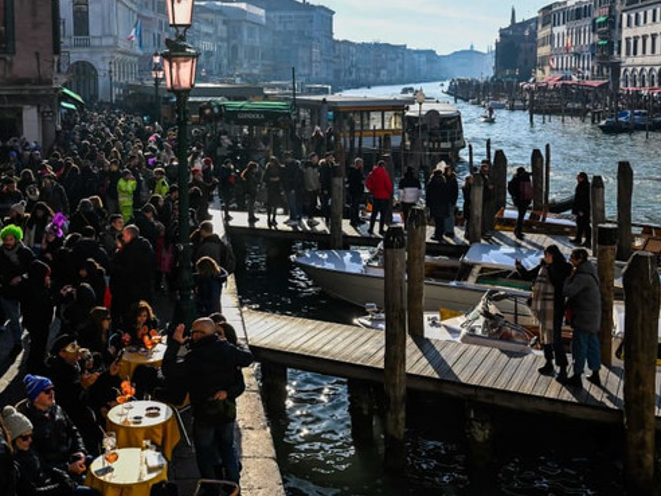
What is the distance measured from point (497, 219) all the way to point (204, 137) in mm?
17419

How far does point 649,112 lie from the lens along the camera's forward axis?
69383 millimetres

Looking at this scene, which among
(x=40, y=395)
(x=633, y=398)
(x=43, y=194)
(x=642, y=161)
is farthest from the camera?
(x=642, y=161)

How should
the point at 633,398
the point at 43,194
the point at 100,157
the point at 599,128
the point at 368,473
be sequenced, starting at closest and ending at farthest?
the point at 633,398, the point at 368,473, the point at 43,194, the point at 100,157, the point at 599,128

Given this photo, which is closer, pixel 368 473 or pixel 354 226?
pixel 368 473

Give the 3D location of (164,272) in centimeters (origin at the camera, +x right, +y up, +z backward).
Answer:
(-241, -35, -1409)

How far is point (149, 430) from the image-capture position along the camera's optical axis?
7535 mm

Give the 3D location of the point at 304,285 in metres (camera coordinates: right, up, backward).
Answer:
(-0.56, -0.81, -20.88)

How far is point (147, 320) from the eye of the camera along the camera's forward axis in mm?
9540

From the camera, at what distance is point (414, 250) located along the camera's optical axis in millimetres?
13770

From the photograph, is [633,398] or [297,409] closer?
[633,398]

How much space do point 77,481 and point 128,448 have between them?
2.44 ft

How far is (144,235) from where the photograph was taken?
1350cm

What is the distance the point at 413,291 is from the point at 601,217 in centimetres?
782

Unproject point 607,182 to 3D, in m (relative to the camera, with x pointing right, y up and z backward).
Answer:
(11.86, 2.82, -42.15)

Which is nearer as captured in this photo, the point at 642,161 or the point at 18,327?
the point at 18,327

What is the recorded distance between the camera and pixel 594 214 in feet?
65.3

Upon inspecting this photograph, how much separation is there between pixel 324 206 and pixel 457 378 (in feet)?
37.1

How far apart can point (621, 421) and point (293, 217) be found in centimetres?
1246

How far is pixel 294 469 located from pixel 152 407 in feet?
14.9

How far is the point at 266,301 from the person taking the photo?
19.8 metres

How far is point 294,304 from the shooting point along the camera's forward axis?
19483 millimetres

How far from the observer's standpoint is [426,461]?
483 inches
